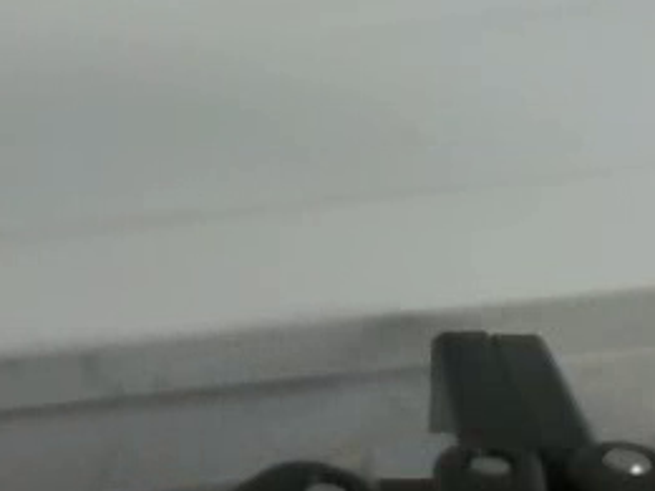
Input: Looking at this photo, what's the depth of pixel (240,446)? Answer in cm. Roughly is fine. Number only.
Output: 25
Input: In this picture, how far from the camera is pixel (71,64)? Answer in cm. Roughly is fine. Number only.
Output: 26
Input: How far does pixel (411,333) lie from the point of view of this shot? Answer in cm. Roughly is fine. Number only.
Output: 23
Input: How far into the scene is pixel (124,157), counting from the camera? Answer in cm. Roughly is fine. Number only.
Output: 25
